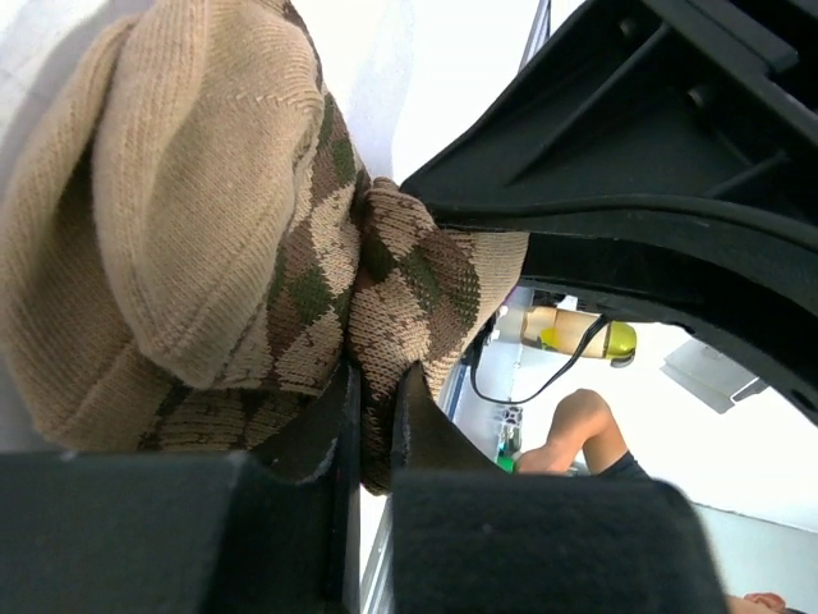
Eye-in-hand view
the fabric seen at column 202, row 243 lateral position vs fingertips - Left: 1 inch.
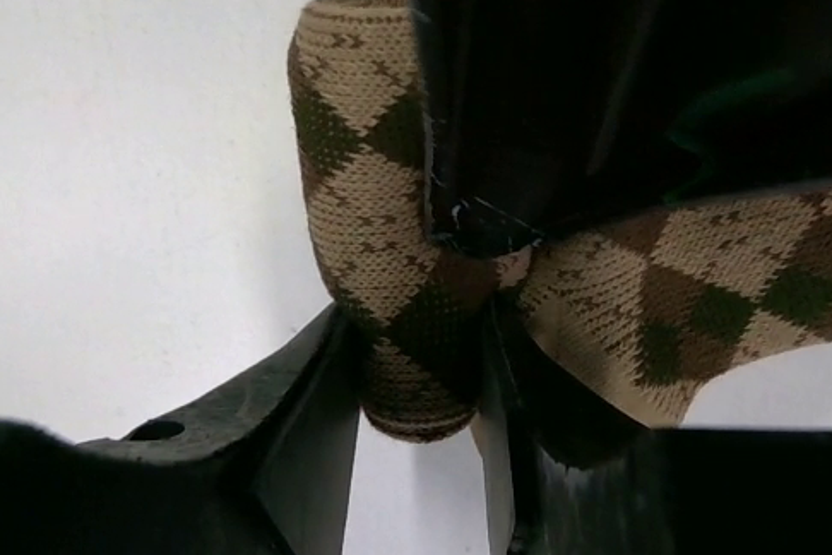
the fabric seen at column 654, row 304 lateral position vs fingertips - Right: 2 inches.
